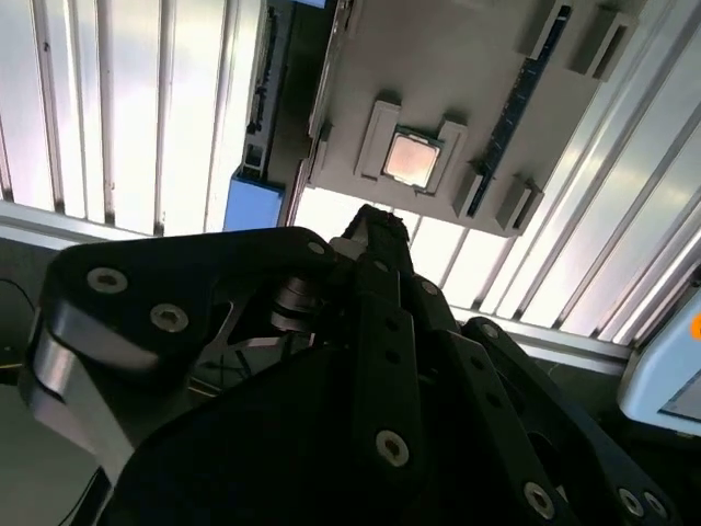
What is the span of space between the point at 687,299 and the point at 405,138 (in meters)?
0.271

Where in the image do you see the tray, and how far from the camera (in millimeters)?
(438, 66), 278 millimeters

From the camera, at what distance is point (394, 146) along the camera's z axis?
301 millimetres

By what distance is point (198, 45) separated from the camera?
28.5 centimetres

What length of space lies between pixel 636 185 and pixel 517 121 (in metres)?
0.129

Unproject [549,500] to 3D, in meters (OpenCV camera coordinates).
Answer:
(0.031, 0.037, 0.066)

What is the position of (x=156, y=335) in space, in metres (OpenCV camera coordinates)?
(-0.030, 0.012, 0.068)

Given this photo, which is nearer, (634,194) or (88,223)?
(634,194)

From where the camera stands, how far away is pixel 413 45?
0.272 m

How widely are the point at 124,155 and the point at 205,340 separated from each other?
0.307 metres

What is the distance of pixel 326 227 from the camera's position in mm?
353

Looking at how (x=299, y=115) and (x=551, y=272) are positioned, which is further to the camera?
(x=551, y=272)

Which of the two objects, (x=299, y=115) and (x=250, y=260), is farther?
(x=299, y=115)

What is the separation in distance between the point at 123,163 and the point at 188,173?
50mm

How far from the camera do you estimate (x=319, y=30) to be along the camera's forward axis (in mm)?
139

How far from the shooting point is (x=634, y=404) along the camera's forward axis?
39.8 cm

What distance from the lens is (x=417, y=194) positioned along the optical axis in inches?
12.50

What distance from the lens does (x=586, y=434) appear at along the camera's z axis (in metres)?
0.091
